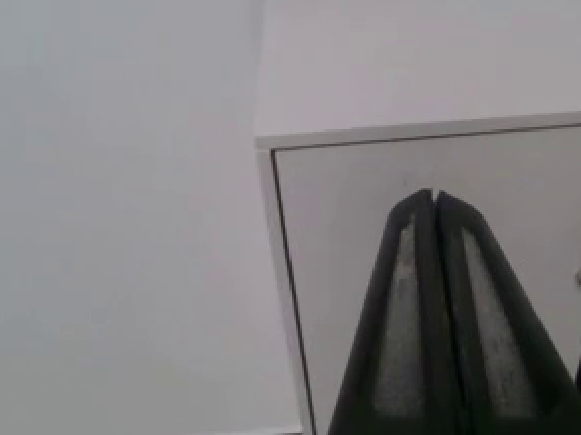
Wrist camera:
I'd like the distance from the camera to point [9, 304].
30.4 inches.
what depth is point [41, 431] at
35.7 inches.
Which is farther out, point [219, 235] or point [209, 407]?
Point [209, 407].
